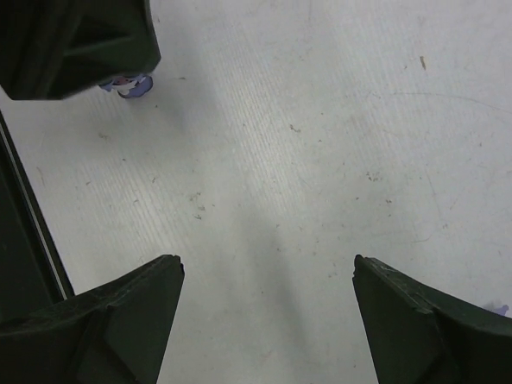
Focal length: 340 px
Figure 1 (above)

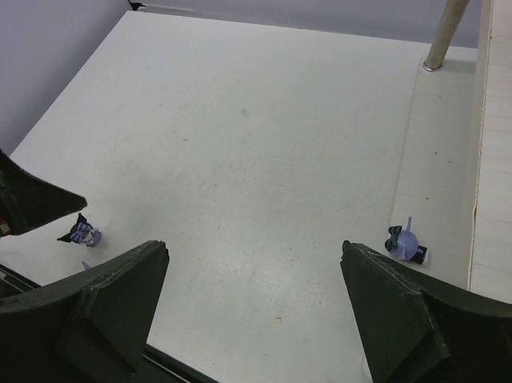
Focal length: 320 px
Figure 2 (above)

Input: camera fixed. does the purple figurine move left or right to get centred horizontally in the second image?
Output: Left
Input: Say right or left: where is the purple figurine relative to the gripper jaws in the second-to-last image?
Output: Left
